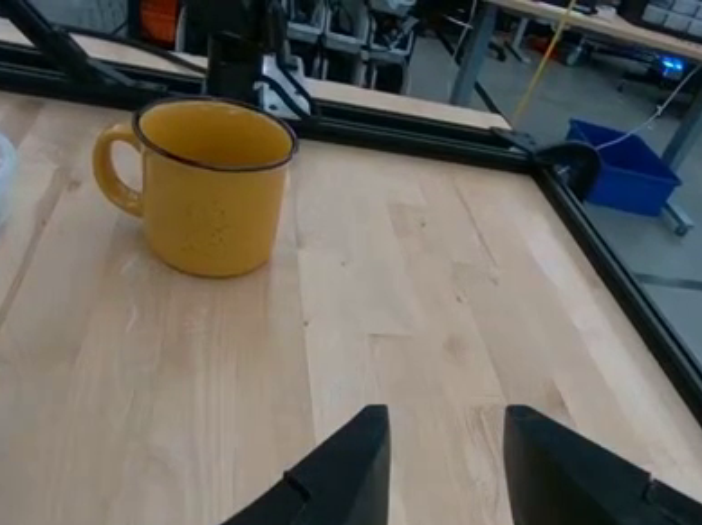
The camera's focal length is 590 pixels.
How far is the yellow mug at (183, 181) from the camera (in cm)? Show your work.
True span ≈ 14.3 cm
Opposite edges: (92, 159), (280, 205)
Span in pixels = √((280 - 92)² + (205 - 159)²) = 194 px
Distance from the camera = focal length × true span / span in pixels = 590 × 14.3 / 194 = 43.5 cm
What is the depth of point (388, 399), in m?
0.387
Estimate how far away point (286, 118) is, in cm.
62.9
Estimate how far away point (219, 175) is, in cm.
37.2
